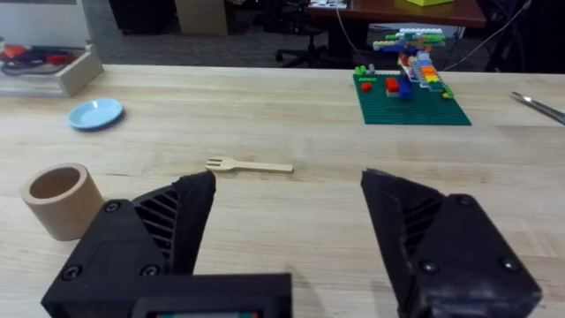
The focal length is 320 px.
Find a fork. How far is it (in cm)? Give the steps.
Pixel: (248, 165)
Edge pixels: (206, 164), (293, 166)
Size in the image = √((293 − 206)² + (166 − 164)²) = 87 px
Real size ≈ 11.4 cm
Depth = focal length × real size ÷ size in the image = 320 × 11.4 ÷ 87 = 41.9 cm
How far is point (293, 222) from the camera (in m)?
0.358
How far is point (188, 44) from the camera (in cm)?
270.8
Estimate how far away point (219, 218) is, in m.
0.362
